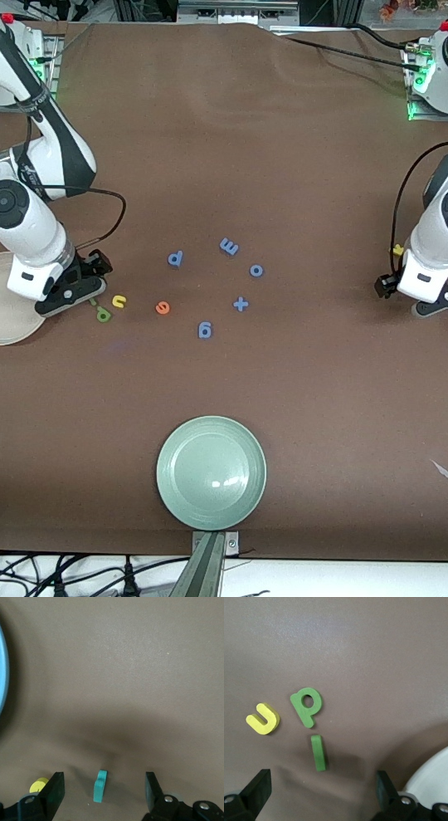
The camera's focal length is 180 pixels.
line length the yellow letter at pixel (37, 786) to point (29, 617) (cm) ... 16
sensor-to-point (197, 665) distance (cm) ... 16
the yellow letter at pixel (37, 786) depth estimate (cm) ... 18
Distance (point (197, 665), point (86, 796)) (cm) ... 17
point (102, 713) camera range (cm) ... 18
